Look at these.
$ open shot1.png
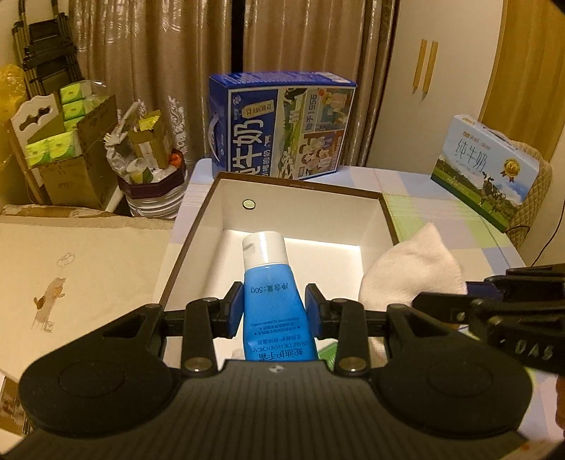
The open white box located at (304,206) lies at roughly forty centimetres from the camera.
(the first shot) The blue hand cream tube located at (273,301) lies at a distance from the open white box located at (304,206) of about twenty-eight centimetres.
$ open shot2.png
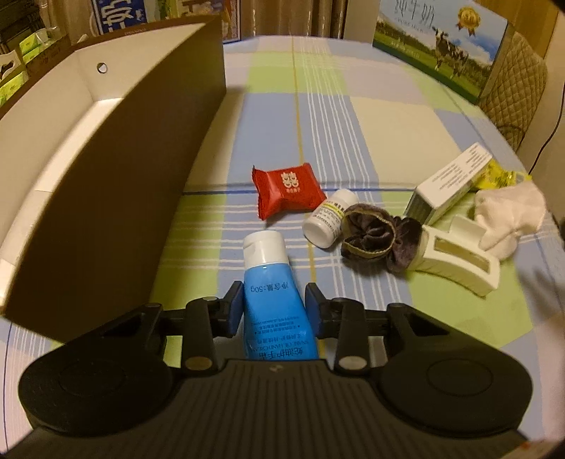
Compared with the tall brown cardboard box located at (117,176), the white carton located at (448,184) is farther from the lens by seven centimetres.
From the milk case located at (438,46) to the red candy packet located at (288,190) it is forty-seven centimetres.
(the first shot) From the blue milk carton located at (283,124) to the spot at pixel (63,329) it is seventy-six centimetres.
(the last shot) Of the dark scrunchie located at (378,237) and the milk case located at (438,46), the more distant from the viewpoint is the milk case.
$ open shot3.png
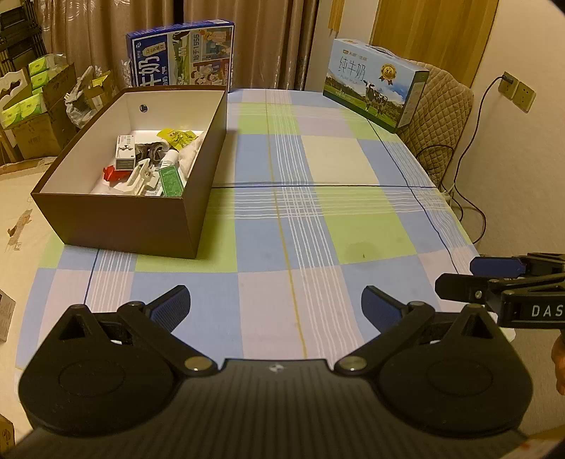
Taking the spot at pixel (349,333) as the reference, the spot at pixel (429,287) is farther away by five centimetres.
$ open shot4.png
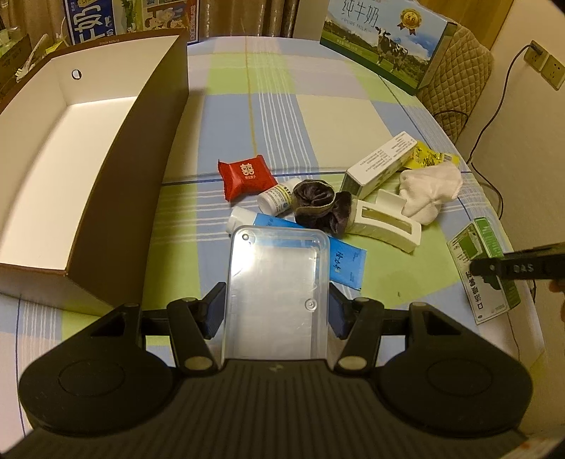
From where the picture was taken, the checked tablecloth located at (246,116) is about thirty-five centimetres away.
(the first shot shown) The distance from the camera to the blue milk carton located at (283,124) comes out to forty-five centimetres.
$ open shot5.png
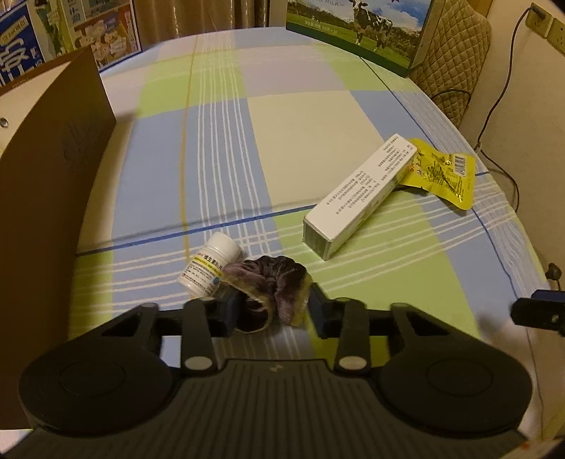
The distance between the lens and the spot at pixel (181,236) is twenty-one centimetres.
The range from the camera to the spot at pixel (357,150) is twenty-seven centimetres.
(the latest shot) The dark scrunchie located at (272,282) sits fifteen centimetres from the camera.
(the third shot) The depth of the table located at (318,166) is fifty-two centimetres.
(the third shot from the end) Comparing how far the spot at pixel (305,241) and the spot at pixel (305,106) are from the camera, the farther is the spot at pixel (305,106).
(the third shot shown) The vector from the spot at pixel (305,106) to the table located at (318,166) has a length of twenty-nine centimetres.
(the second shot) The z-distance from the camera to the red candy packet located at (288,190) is twenty-one centimetres.
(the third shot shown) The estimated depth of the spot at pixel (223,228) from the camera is forty centimetres.
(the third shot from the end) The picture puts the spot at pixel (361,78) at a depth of sixty-five centimetres.
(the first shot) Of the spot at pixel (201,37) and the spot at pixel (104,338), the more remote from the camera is the spot at pixel (201,37).
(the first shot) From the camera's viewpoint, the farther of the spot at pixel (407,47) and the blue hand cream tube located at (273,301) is the spot at pixel (407,47).
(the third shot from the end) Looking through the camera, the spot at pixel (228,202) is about forty-three centimetres away.
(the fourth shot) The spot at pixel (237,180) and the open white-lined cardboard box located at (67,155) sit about twenty-six centimetres from each other.
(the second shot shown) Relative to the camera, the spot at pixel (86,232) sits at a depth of ten centimetres.
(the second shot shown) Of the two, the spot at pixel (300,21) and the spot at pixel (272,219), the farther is the spot at pixel (300,21).
